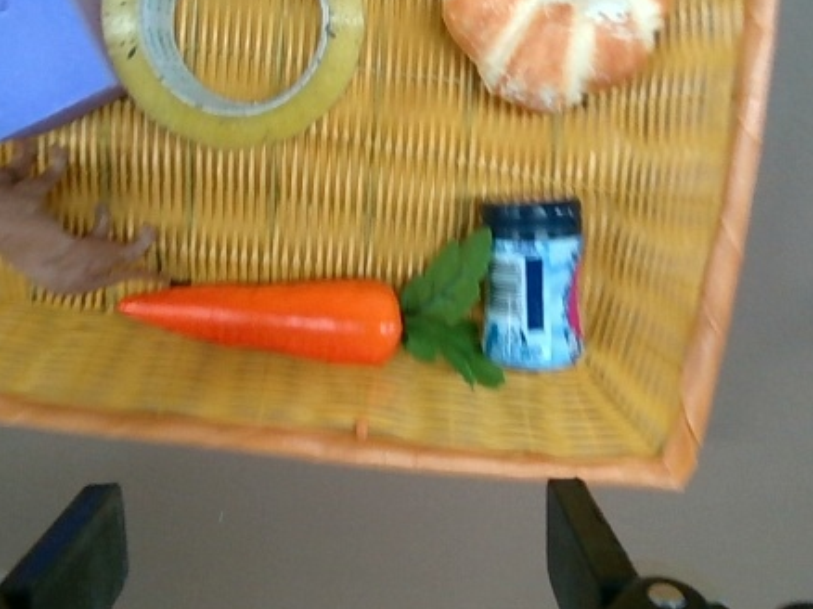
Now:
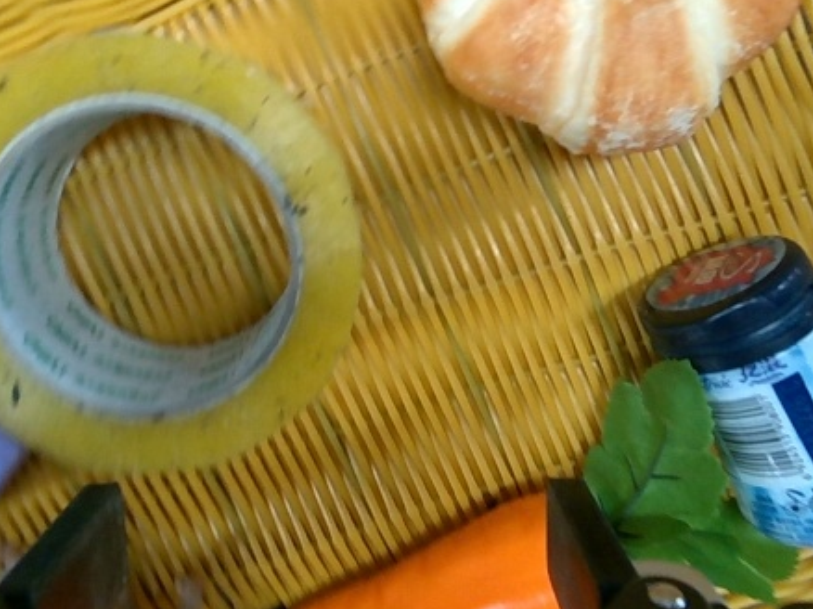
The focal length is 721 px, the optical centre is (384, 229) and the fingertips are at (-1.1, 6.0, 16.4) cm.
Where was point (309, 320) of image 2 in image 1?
[306, 94]
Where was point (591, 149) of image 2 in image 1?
[497, 91]
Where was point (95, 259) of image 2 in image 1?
[192, 17]
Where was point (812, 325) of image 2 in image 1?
[560, 237]
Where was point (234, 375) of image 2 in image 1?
[248, 108]
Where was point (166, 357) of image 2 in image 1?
[207, 90]
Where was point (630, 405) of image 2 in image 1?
[450, 253]
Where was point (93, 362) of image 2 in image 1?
[171, 67]
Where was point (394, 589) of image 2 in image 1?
[265, 294]
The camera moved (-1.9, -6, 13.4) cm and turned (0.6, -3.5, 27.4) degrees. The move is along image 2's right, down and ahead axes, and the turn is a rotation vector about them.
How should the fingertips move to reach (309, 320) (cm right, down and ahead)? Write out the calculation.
Match in image 1: (306, 94)
Lens distortion: small
Without the rotation = (306, 94) rotated by (-0.6, 3.5, -27.4) degrees = (298, 143)
Parallax in y = 143 - 320 = -177 px
Pixels from centre = 143 - 229 = -86 px
Depth = (focal length · move down - pixels from centre · move ahead) / parallax = (721 · (-6) - (-86) · 13.4) / (-177) = (-4326 - (-1152.4)) / (-177) = -3173.6 / (-177) = 17.9 cm
Right of the camera = (x - centre x) · depth / focal length = (309 - 384) · 17.9 / 721 = -1.9 cm
Down from the camera = (y - centre y) · depth / focal length = (320 - 229) · 17.9 / 721 = 2.3 cm
From the fingertips = (right, down, depth) - fingertips = (-1.9, 2.3, 17.9) - (-1.1, 6.0, 16.4) = (-0.8, -3.7, 1.5) cm
Between the fingers? no
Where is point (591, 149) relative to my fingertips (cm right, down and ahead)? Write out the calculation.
Match in image 1: (497, 91)
Lens distortion: small
Without the rotation = (497, 91) rotated by (-0.6, 3.5, -27.4) degrees = (465, 50)
Parallax in x = 465 - 591 = -126 px
Pixels from centre = 465 - 384 = 81 px
Depth = (focal length · move right - pixels from centre · move ahead) / parallax = (721 · (-1.9) - 81 · 13.4) / (-126) = (-1369.9 - 1085.4) / (-126) = -2455.3 / (-126) = 19.5 cm
Right of the camera = (x - centre x) · depth / focal length = (591 - 384) · 19.5 / 721 = 5.6 cm
Down from the camera = (y - centre y) · depth / focal length = (149 - 229) · 19.5 / 721 = -2.2 cm
From the fingertips = (right, down, depth) - fingertips = (5.6, -2.2, 19.5) - (-1.1, 6.0, 16.4) = (6.7, -8.2, 3.1) cm
Between the fingers? no
